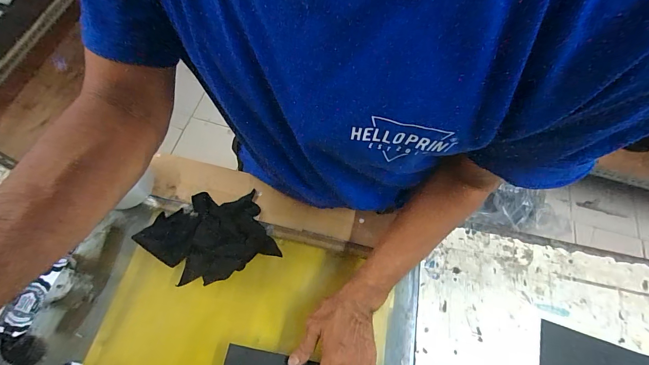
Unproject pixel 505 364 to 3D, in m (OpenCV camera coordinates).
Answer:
(0.260, 0.262, 0.480)

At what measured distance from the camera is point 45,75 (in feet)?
4.453

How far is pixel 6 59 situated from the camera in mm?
968

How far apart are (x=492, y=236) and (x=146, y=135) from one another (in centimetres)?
53.6

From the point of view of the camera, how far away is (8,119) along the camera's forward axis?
1.218 m

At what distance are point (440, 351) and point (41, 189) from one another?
1.663 ft

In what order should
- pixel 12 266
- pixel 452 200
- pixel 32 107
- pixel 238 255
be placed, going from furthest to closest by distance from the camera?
1. pixel 32 107
2. pixel 238 255
3. pixel 452 200
4. pixel 12 266

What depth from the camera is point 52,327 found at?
43.7cm

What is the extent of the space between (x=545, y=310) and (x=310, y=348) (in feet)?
1.211

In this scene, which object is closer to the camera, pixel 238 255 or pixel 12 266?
pixel 12 266

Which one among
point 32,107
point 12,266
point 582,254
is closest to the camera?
point 12,266

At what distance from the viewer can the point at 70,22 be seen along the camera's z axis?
59.09 inches

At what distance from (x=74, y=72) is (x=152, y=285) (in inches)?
57.86

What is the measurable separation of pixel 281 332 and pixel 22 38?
4.084ft

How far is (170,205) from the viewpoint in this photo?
0.514 meters

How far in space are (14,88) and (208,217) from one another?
1.386 metres

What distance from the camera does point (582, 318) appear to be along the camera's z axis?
517 millimetres

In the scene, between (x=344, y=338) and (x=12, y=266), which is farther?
(x=344, y=338)

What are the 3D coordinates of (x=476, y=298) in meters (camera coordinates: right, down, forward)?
(0.235, 0.180, 0.513)

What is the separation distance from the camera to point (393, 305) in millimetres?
504

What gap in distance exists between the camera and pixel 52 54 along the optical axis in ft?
4.590

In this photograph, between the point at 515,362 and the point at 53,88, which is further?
the point at 53,88

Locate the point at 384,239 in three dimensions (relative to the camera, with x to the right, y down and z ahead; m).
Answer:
(0.081, 0.077, 0.446)
